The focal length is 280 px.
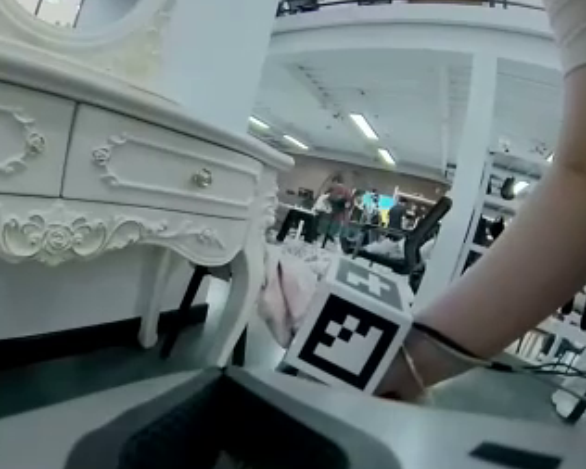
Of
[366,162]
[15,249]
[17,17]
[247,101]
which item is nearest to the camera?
[15,249]

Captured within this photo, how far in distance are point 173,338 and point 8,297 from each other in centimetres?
58.8

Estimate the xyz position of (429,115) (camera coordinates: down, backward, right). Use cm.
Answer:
(-173.0, -400.8, 210.2)

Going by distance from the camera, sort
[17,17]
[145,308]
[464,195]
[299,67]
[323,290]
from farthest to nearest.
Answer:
[299,67] → [464,195] → [145,308] → [17,17] → [323,290]

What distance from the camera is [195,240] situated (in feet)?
1.562

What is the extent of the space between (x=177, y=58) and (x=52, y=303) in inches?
33.65

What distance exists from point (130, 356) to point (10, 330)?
0.428 meters

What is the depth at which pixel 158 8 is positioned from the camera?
59.5cm

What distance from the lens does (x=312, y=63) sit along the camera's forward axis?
131.10 inches

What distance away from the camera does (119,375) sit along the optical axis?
738 mm

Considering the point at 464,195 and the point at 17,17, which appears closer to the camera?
the point at 17,17

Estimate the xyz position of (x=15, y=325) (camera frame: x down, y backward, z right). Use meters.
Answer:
(0.277, -0.525, -0.768)

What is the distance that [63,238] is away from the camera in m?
0.272

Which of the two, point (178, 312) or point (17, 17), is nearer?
point (17, 17)

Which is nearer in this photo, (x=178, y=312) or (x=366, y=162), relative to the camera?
(x=178, y=312)

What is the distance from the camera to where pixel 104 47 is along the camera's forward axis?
1.670ft

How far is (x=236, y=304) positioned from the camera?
2.296 feet

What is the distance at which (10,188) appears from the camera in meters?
0.203

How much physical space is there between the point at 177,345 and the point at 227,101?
0.995 metres

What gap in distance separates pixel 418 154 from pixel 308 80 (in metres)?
3.095

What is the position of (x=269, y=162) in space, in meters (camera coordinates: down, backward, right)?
(-0.158, -0.600, -0.047)

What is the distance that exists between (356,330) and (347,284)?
0.032 m

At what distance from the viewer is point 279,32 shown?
3.008m
